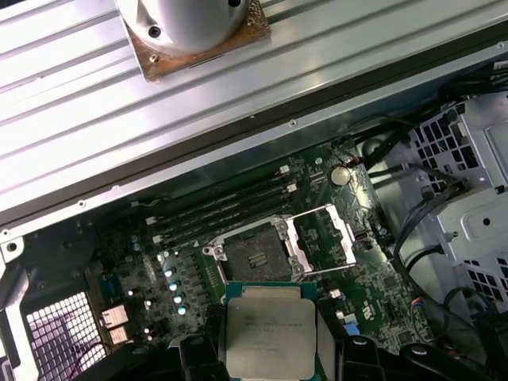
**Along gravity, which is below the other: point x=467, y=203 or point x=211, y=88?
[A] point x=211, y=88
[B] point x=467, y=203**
A

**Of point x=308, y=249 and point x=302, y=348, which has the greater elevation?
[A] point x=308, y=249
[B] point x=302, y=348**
B

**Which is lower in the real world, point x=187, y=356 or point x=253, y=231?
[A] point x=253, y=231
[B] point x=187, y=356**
A

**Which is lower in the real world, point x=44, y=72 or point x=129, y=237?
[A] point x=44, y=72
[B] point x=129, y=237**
A

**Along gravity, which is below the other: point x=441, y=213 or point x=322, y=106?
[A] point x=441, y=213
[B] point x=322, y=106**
A

